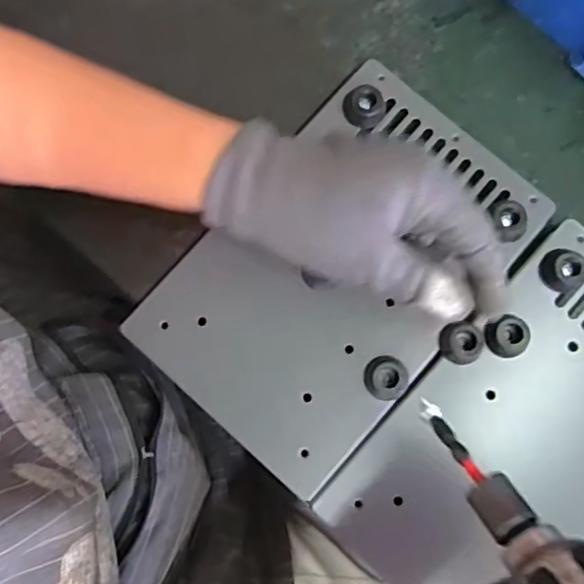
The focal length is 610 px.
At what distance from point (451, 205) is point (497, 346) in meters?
0.11

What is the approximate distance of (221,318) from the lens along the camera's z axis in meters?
0.36

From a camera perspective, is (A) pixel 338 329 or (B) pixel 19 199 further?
(B) pixel 19 199

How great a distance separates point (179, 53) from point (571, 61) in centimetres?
25.6

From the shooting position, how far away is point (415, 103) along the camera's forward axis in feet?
1.23

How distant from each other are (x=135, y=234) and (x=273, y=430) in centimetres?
14.8

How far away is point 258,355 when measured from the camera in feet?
1.17

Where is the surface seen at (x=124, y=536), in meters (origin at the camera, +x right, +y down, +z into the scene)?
(-0.113, 0.166, 0.412)

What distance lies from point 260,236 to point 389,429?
5.50 inches

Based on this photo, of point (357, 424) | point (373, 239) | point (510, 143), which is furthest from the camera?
point (510, 143)

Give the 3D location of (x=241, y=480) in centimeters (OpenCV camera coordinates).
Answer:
(-4.3, 16.1, 51.9)

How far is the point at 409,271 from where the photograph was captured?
276 millimetres

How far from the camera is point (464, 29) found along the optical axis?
0.40 meters

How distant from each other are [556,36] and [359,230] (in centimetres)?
23.0

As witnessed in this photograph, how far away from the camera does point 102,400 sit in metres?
0.41

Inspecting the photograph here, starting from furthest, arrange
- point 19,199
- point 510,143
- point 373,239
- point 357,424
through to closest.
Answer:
1. point 19,199
2. point 510,143
3. point 357,424
4. point 373,239

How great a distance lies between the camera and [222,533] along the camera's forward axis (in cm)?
48.5

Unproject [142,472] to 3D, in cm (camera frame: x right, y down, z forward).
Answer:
(-10.3, 12.4, 41.9)

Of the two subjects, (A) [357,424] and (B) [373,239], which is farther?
(A) [357,424]

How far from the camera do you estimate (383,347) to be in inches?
13.94

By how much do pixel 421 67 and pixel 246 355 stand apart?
0.717ft

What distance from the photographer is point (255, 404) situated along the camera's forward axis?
35.3 cm
